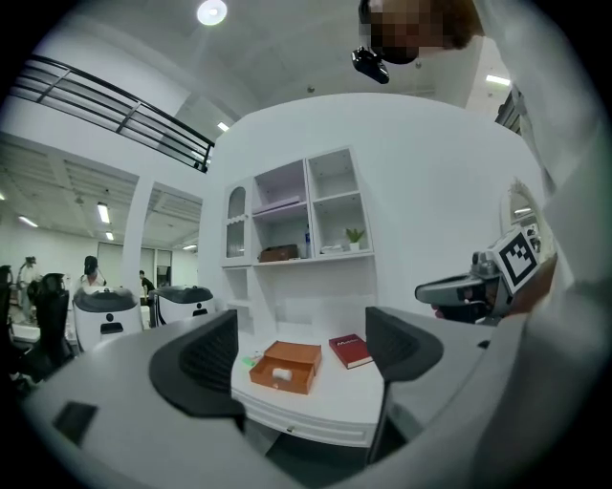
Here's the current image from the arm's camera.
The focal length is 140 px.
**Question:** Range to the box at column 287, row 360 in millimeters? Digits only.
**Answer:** 529

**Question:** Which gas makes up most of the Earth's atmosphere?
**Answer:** Nitrogen makes up most of the Earth's atmosphere.

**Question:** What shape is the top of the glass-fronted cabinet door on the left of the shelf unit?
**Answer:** The top of the cabinet door's glass is arched.

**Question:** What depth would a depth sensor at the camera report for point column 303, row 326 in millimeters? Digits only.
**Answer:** 925

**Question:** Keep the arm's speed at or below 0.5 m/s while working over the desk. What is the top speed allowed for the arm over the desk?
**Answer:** The arm may move at up to 0.5 m/s.

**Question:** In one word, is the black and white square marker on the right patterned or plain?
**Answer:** Patterned

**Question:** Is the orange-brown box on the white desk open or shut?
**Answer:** The orange-brown box is open.

